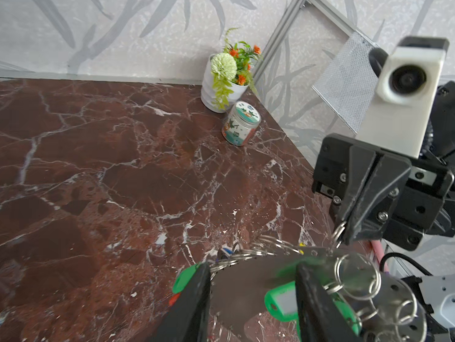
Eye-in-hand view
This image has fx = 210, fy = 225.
What does the small patterned jar measure across? Answer in centimetres. Roughly is fine. Answer: 8 cm
Report the depth value at the small patterned jar. Answer in centimetres. Roughly is fine. Answer: 55 cm
